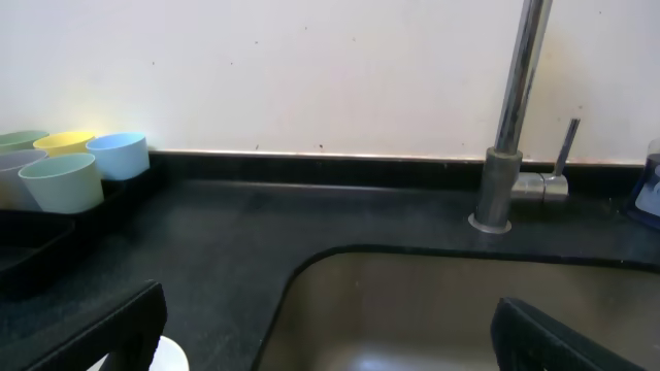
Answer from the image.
1. how much further does the gripper need to advance to be level with the faucet @ (505, 183)
Report lengths in metres. Round it.
Approximately 0.27 m
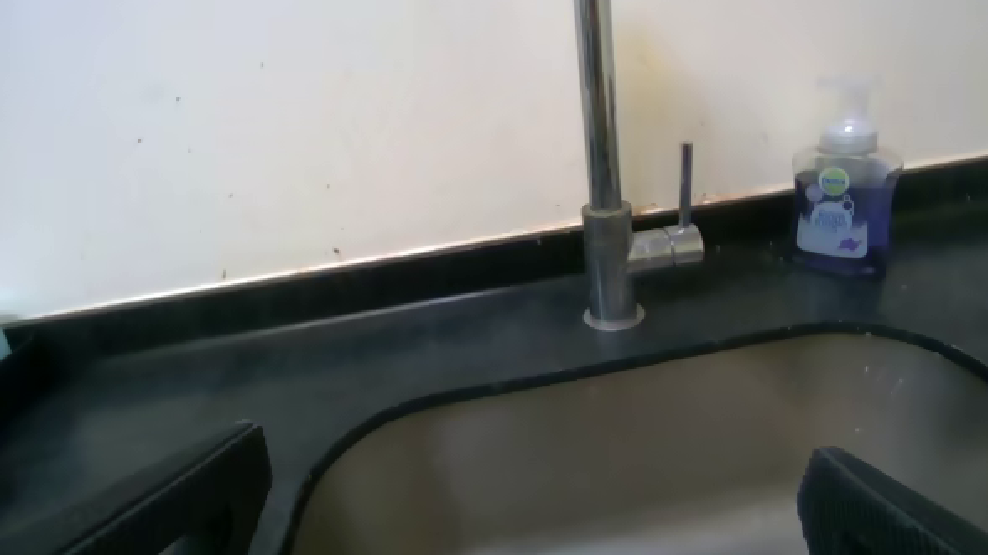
2. how much further does the gripper need to advance to be level with the faucet @ (624, 252)
Report lengths in metres. Round it.
Approximately 0.30 m
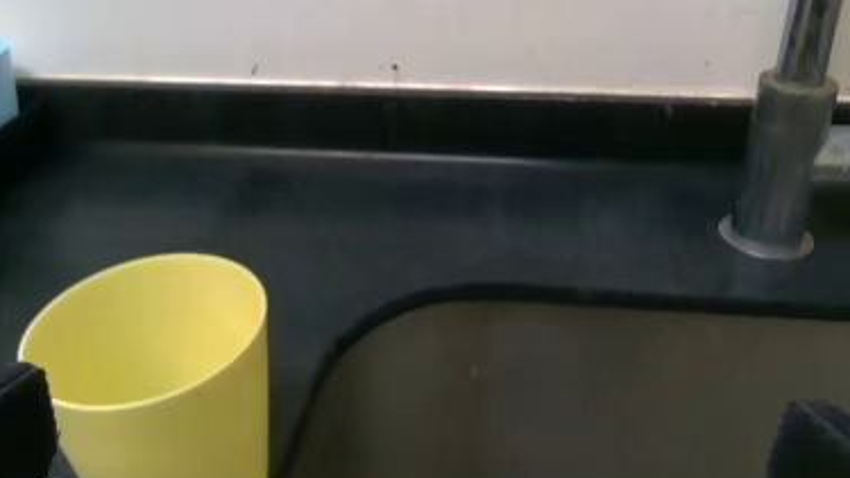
3. how much further does the gripper need to advance to be level with the yellow cup @ (146, 343)
Report lengths in metres. Round it.
Approximately 0.14 m
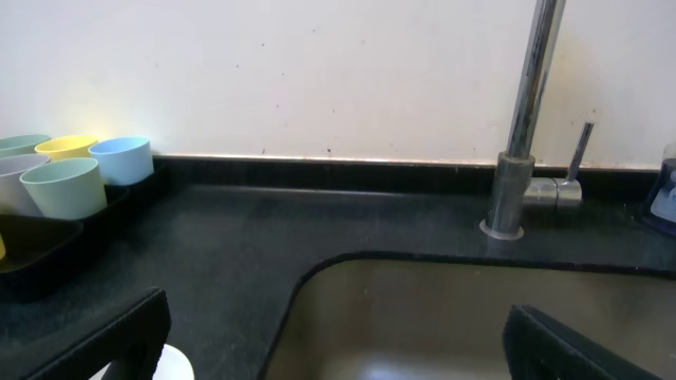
4. how much further does the gripper need to advance to be level with the pale green cup @ (64, 183)
Report lengths in metres. Round it.
Approximately 0.26 m
